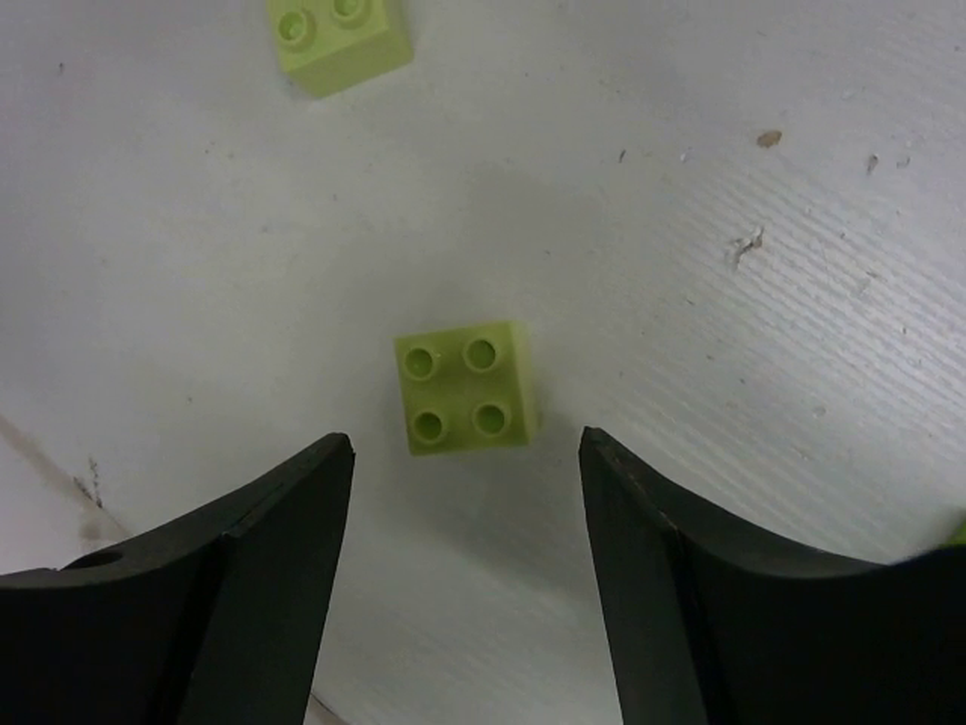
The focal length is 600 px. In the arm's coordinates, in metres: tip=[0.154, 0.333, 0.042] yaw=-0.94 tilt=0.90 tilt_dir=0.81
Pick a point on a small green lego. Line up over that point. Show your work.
Small green lego: pixel (464, 378)
Spot straight below the gripper: (465, 443)
Offset right in the image: about 0.001 m
Offset up in the image: about 0.017 m
Image right, in the arm's axes = (cos(yaw), sin(yaw)) = (cos(-0.94), sin(-0.94)) = (0.590, -0.808)
Image up, in the arm's axes = (-sin(yaw), cos(yaw)) = (0.808, 0.590)
Move = offset right * image right + offset up * image up = 0.001 * (0.590, -0.808) + 0.017 * (0.808, 0.590) = (0.014, 0.009) m
Goal = tip + move = (0.154, 0.333) + (0.014, 0.009) = (0.168, 0.342) m
Length of the move = sqrt(0.014^2 + 0.009^2) = 0.017 m
Lined up before moving (within 0.02 m)? 0.017 < 0.02, so yes
